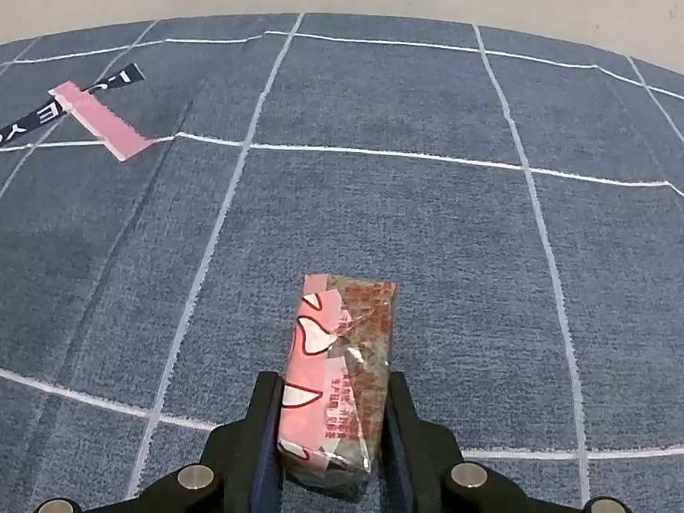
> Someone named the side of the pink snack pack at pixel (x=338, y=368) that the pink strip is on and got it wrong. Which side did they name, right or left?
Right
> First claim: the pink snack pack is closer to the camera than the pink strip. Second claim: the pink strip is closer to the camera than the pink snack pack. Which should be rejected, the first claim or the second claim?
The second claim
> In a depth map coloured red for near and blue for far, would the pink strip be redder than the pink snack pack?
No
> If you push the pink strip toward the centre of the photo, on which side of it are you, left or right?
Left
